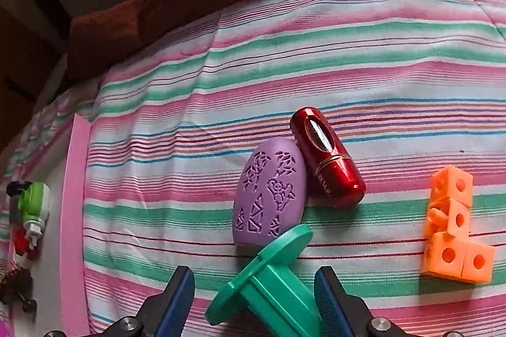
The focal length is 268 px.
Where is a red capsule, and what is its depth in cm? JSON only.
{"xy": [325, 156], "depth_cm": 15.0}
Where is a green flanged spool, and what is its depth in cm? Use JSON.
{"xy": [272, 295], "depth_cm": 11.9}
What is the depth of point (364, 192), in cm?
15.6
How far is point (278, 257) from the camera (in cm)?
12.7
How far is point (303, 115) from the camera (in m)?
0.167
